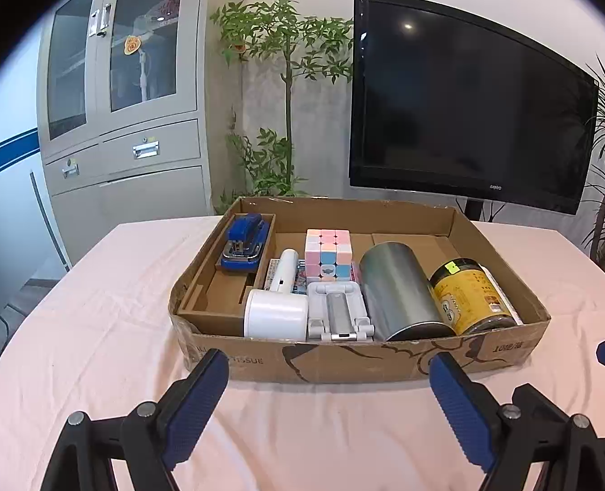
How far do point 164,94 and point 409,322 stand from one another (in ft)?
3.061

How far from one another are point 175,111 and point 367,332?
2.816ft

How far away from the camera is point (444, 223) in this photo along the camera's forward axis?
52.1cm

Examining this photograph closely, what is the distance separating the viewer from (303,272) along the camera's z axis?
0.385m

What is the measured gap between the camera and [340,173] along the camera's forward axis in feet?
3.863

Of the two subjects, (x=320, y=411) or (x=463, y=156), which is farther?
(x=463, y=156)

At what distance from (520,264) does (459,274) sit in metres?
0.310

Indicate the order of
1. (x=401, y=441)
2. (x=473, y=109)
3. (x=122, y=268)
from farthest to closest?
(x=473, y=109) > (x=122, y=268) > (x=401, y=441)

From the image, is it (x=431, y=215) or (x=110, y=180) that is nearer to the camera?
(x=431, y=215)

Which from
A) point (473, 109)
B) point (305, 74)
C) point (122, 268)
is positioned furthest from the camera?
point (305, 74)

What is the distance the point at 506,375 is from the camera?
0.813 feet

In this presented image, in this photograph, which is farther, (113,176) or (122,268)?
(113,176)

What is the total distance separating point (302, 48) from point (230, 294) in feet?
3.330

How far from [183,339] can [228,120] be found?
89.0 cm

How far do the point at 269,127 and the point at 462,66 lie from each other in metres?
0.798

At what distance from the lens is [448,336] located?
0.248 meters

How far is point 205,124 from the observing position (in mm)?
772

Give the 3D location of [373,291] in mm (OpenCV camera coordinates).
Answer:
(81, 51, 305)

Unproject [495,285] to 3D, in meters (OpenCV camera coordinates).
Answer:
(0.250, 0.047, 0.297)

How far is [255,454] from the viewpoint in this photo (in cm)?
20.8

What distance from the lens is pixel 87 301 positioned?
1.329ft

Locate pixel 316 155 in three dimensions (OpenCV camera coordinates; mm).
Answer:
(57, -388, 1157)

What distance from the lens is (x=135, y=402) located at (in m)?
0.247
